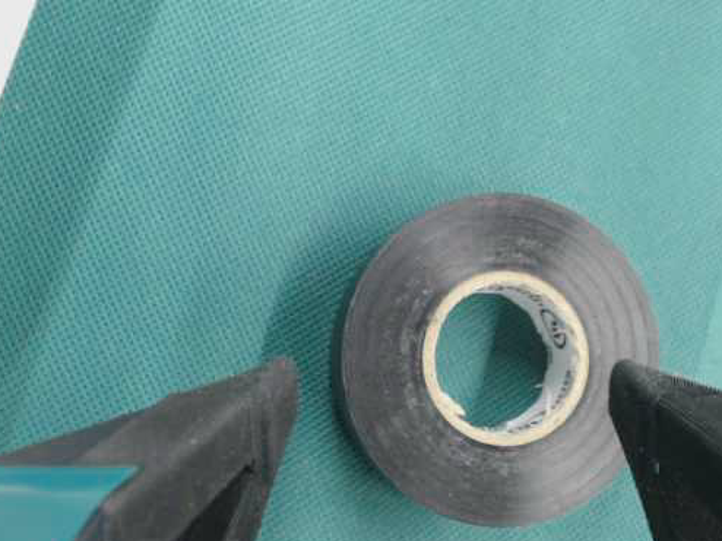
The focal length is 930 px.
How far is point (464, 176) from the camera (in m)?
0.215
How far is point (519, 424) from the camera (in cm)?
20.8
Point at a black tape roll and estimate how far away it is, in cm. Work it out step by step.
Location: (525, 249)
Edge pixels: (442, 514), (546, 202)
Apparent size = √((546 - 442)² + (514 - 202)²) = 329 px
Physical size ≈ 7.0 cm
Distance from the camera = focal length · physical size / apparent size = 930 · 7.0 / 329 = 19.8 cm
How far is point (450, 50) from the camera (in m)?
0.215
